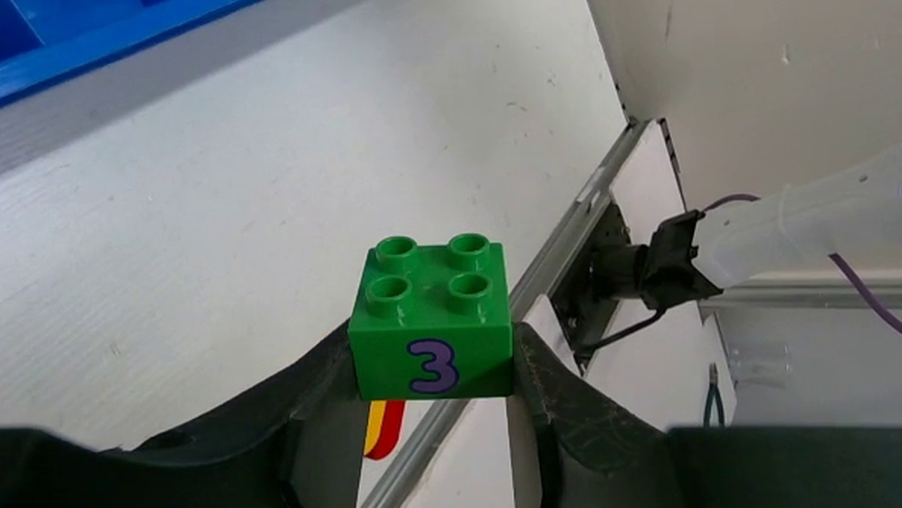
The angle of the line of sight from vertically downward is 49°.
